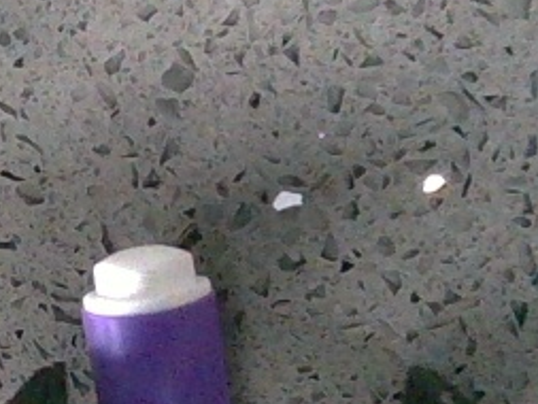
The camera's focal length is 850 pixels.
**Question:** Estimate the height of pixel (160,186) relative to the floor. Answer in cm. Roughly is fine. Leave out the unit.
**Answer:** 0

